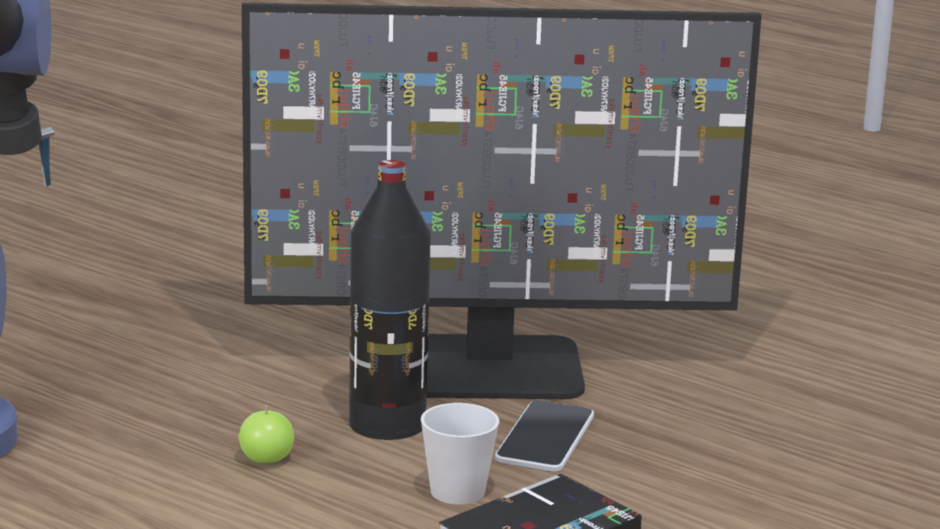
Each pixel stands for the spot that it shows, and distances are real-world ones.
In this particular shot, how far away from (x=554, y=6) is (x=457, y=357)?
5.757 feet

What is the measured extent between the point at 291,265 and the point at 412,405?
0.249m

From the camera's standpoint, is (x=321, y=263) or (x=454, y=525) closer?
(x=454, y=525)

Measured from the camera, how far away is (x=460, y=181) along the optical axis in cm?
245.7

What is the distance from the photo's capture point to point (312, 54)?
7.855 feet

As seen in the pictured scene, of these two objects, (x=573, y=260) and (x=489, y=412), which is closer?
(x=489, y=412)

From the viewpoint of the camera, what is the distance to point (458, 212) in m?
2.471

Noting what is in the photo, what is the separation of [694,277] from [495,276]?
238 millimetres

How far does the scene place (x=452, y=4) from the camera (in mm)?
4183

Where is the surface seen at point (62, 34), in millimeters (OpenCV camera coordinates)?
(-753, -425, 3891)

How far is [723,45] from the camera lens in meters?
2.409

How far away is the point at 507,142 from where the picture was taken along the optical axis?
244.2 centimetres

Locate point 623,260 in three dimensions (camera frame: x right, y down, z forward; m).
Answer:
(0.183, -0.005, 2.501)

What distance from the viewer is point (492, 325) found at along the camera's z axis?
2.536 metres

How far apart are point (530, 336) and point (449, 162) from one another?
0.946ft

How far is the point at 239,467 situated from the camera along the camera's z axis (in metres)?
2.290

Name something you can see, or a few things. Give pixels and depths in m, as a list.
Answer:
- phone (545,436): 2.366 m
- monitor (502,165): 2.452 m

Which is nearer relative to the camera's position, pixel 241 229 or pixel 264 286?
pixel 264 286
